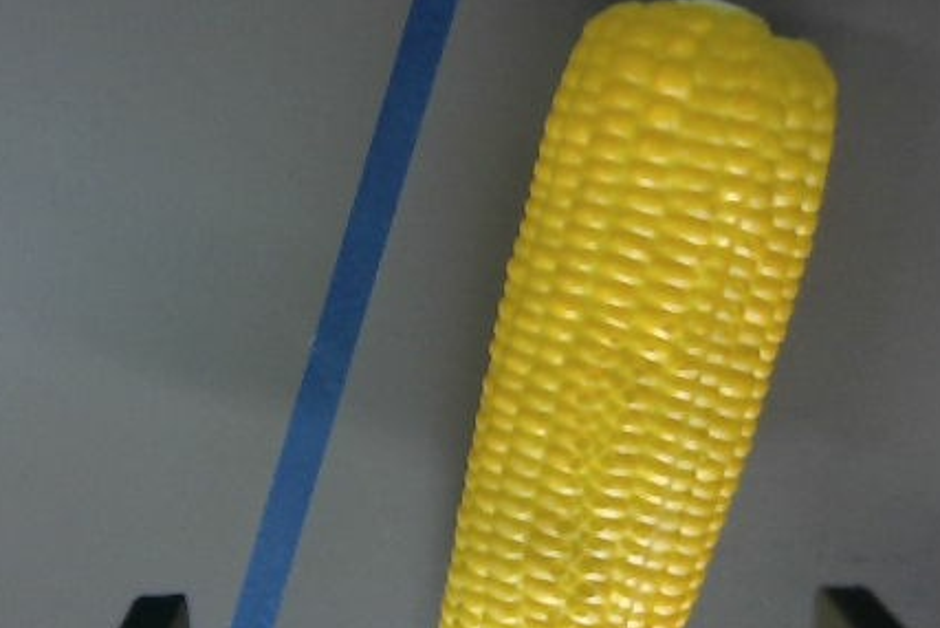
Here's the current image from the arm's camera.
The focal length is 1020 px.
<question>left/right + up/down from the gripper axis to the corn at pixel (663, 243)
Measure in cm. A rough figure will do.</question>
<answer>3 cm to the right, 6 cm up</answer>
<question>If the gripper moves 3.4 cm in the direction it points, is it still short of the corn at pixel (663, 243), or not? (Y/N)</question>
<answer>N</answer>
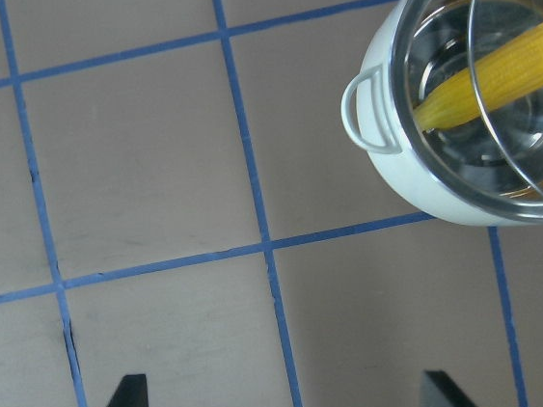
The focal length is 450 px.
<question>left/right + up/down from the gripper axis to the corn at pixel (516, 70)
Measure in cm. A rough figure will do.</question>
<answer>22 cm to the right, 16 cm up</answer>
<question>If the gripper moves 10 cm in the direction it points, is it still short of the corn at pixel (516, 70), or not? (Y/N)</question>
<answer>Y</answer>
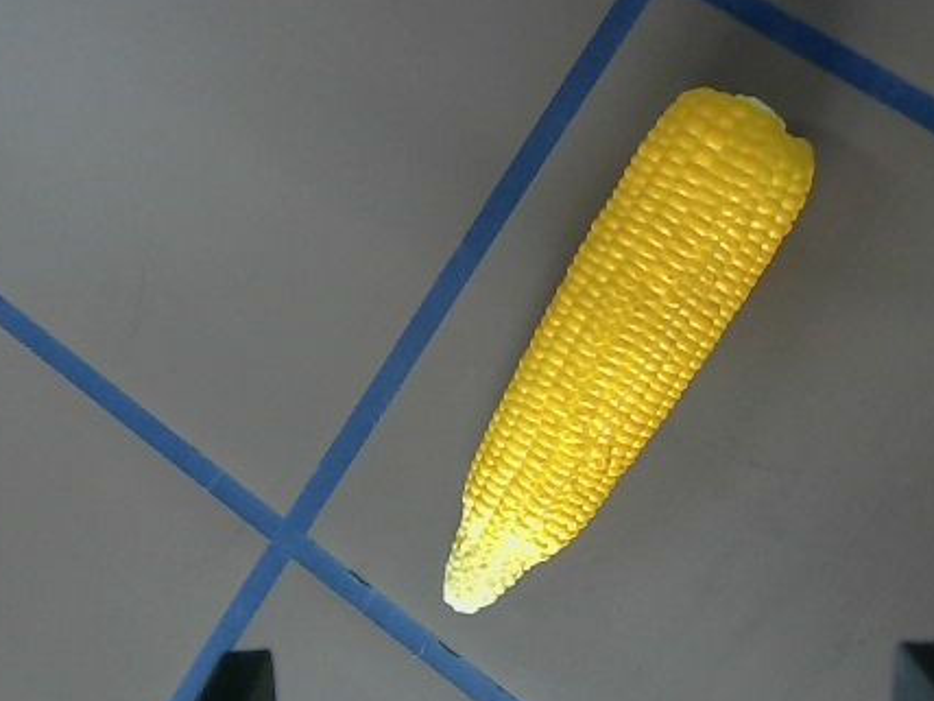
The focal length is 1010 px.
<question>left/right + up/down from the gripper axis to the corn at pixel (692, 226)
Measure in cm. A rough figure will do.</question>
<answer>4 cm to the right, 7 cm up</answer>
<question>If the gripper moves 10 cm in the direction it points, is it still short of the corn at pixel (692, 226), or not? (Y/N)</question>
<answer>Y</answer>
